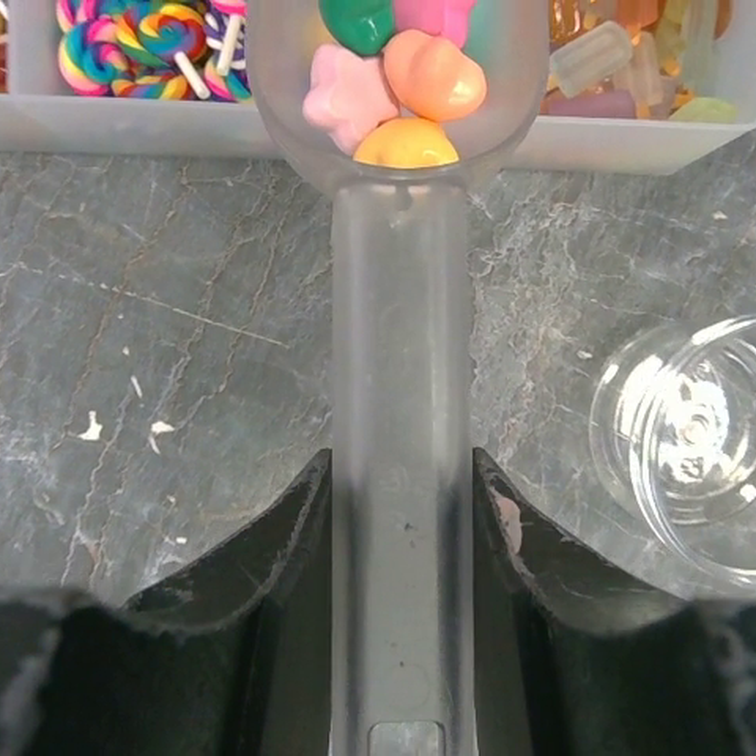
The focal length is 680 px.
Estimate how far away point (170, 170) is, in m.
0.243
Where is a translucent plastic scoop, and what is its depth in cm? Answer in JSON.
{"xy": [403, 712], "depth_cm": 11.1}
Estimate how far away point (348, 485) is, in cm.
11.6
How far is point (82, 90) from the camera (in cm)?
21.4
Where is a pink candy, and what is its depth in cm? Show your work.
Location: (348, 103)
Opposite edges: (312, 65), (382, 122)
Span in pixels = √((382 - 312)² + (122 - 65)²) = 90 px
Actual span ≈ 1.9 cm
Distance from the camera = focal length · actual span / span in pixels = 680 · 1.9 / 90 = 14.4 cm
